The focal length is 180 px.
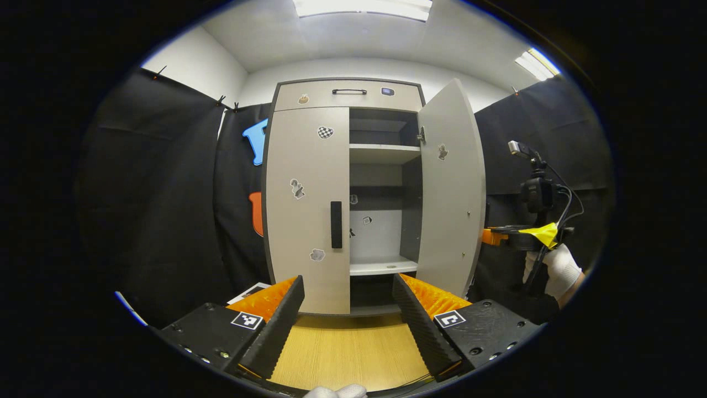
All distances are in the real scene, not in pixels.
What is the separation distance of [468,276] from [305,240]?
1.436 ft

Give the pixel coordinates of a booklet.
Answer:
(247,292)

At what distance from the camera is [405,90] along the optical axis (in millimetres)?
496

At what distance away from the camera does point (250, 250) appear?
3.022 ft

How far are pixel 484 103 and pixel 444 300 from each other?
2.16 m

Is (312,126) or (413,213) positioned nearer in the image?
(312,126)

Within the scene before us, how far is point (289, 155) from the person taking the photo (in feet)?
1.58

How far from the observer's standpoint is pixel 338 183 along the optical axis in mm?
495

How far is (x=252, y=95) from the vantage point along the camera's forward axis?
1.26 m

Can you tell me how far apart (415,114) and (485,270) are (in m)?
1.14

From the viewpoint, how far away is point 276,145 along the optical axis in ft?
1.56

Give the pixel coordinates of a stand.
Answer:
[536,188]

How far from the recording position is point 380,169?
0.78m

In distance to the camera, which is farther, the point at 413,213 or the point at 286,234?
the point at 413,213

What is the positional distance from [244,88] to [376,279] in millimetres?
2295

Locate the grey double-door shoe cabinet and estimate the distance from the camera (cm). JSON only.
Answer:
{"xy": [287, 166], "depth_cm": 48.2}

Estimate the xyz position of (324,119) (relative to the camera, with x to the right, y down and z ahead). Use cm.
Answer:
(-8.5, -28.9, 48.7)

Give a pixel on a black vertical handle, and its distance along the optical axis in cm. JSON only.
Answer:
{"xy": [336, 224], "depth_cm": 46.3}

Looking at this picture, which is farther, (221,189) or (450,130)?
(221,189)

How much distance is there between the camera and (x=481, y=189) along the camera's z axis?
0.26 meters

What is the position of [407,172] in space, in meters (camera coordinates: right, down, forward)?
(0.231, -0.138, 0.696)
